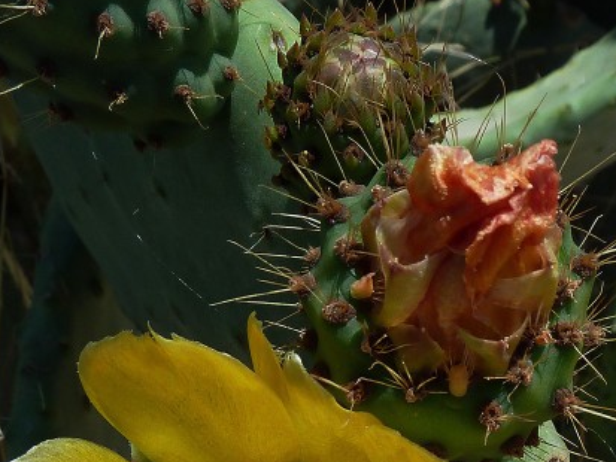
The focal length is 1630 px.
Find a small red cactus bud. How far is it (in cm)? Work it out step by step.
Location: (466, 257)
Edges: (424, 373), (537, 143)
Size in the image = √((537 − 424)² + (373 − 143)²) = 256 px
Physical size ≈ 3.2 cm
Distance = focal length × physical size ÷ size in the image = 1630 × 3.2 ÷ 256 = 20.4 cm
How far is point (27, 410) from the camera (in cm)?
30.7
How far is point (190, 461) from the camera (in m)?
0.236
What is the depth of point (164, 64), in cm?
25.5
